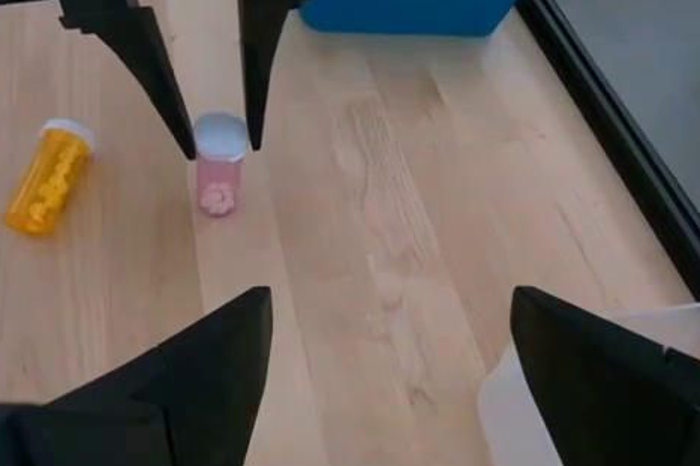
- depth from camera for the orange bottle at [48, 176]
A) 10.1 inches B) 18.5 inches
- A) 10.1 inches
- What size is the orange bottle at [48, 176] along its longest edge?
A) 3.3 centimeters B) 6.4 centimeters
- B) 6.4 centimeters
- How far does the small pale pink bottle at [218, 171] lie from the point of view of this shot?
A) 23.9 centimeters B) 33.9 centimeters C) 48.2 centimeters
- A) 23.9 centimeters
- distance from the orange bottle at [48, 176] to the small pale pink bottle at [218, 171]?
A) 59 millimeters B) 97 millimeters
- B) 97 millimeters
